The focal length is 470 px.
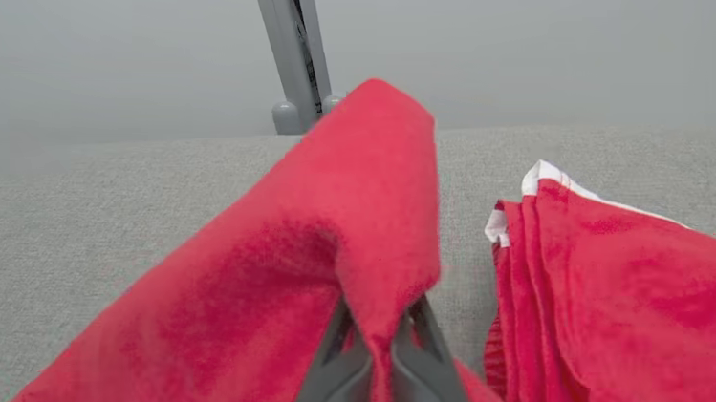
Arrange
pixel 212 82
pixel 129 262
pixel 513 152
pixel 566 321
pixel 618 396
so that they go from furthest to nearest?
pixel 212 82 > pixel 513 152 > pixel 129 262 > pixel 566 321 > pixel 618 396

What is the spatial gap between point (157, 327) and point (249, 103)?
22.58 inches

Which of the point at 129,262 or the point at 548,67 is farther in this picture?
the point at 548,67

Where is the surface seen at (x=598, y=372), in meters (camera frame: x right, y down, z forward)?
(0.081, 0.058, 0.150)

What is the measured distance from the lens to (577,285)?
0.18 metres

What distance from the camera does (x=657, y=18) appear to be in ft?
1.79

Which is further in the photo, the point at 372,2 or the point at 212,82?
the point at 212,82

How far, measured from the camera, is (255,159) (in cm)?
37.5

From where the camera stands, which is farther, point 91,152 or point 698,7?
point 698,7

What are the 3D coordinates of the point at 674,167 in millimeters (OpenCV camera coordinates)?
(213, -23, 310)

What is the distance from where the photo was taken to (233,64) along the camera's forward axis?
64.4 cm

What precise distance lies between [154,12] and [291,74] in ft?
0.58

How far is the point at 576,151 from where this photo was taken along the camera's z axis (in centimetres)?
33.6

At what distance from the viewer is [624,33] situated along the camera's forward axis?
562 millimetres

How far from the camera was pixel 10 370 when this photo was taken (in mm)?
238

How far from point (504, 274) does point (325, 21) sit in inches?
19.29

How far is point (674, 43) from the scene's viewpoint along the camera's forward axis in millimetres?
559

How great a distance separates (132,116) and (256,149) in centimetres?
41.2

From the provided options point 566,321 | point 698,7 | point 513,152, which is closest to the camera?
point 566,321

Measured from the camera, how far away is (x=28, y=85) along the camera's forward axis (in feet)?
2.27

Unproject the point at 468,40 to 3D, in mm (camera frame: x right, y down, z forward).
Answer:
(135, -196, 594)

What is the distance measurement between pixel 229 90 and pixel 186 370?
0.58m

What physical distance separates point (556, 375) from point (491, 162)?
0.20m
